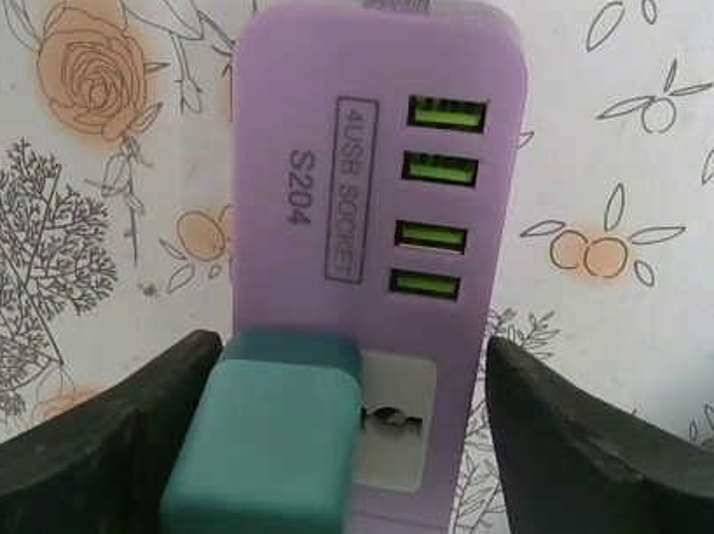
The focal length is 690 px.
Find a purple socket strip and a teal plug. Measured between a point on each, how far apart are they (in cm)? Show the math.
Purple socket strip: at (370, 157), depth ≈ 11.6 cm
Teal plug: at (266, 524), depth ≈ 9.1 cm
Offset in the image plane ≈ 5.5 cm
Depth offset = 11.6 - 9.1 = 2.5 cm
Straight-line distance = √(offset in the image plane² + depth offset²) = √(5.5² + 2.5²) = 6.0 cm
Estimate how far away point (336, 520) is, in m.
0.09
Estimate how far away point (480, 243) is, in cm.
11.9
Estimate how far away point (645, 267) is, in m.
0.15
